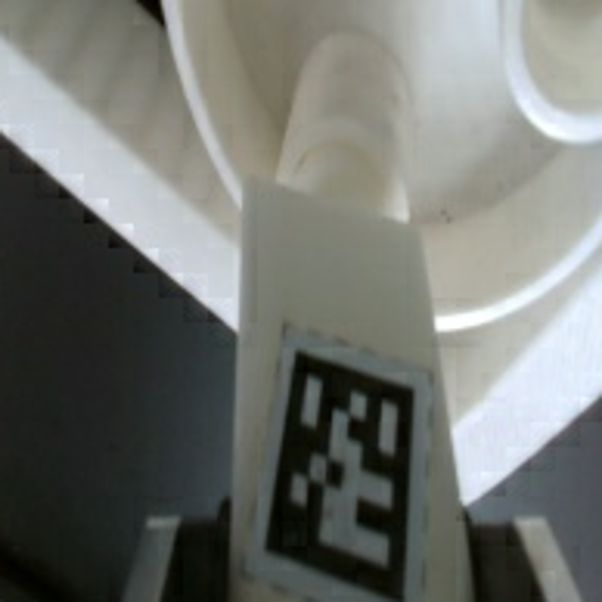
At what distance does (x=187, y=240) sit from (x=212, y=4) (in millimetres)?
37

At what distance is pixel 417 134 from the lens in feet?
0.417

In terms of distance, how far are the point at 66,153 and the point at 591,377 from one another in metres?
0.139

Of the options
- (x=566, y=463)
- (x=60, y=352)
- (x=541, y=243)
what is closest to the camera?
(x=541, y=243)

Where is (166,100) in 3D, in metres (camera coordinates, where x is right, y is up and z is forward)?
(-0.037, 0.031, 0.135)

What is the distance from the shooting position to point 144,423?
0.823 ft

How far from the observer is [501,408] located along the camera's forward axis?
5.25 inches

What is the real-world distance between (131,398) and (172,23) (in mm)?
162

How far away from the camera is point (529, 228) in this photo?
118 millimetres

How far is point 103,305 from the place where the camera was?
214mm

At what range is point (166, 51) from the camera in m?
0.140

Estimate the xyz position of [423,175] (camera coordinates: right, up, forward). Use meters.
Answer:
(0.033, 0.019, 0.132)

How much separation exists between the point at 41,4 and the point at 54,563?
0.320 m

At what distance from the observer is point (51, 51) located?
12.5 cm

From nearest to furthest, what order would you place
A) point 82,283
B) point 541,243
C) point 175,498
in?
point 541,243 → point 82,283 → point 175,498

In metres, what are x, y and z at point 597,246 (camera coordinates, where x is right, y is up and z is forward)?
(0.064, 0.007, 0.105)

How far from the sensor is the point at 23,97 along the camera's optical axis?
5.02 inches

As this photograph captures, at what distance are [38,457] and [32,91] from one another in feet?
0.695

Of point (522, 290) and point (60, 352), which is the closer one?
point (522, 290)

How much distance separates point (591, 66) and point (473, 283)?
0.042 m

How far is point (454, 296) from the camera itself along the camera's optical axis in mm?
129

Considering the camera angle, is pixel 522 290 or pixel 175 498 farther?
pixel 175 498

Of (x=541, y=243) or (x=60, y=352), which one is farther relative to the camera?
(x=60, y=352)
